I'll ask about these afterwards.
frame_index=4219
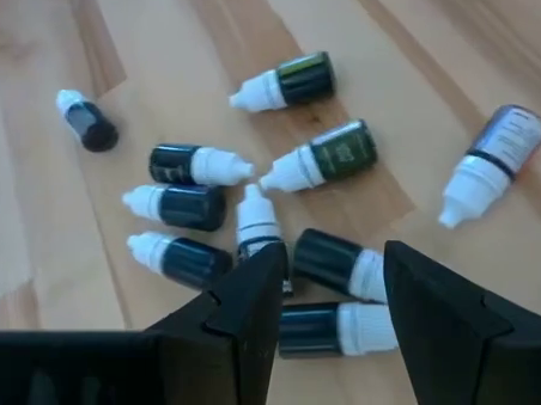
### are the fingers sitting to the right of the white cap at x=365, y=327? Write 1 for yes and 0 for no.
0

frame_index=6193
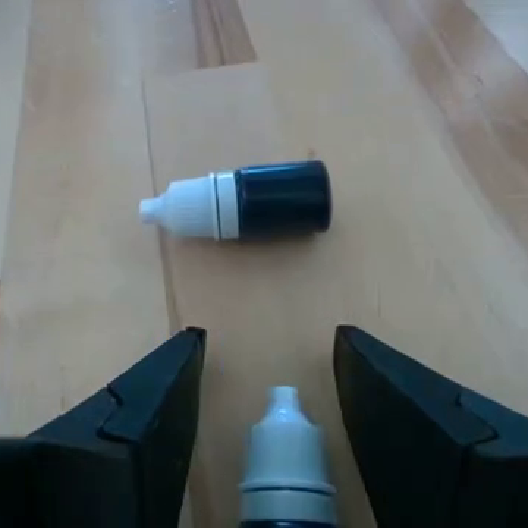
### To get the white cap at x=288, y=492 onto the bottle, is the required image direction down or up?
Up

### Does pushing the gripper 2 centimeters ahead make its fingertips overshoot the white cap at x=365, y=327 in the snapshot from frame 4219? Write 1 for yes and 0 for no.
1

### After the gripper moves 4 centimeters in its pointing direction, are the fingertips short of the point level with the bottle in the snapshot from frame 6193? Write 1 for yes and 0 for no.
0

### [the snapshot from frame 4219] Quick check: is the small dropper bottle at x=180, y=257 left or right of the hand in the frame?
Left

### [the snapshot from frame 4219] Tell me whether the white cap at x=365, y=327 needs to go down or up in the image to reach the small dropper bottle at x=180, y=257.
Up

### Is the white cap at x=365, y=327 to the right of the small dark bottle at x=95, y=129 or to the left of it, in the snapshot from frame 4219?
Right

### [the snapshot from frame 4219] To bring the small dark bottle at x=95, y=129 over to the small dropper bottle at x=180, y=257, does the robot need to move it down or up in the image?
Down

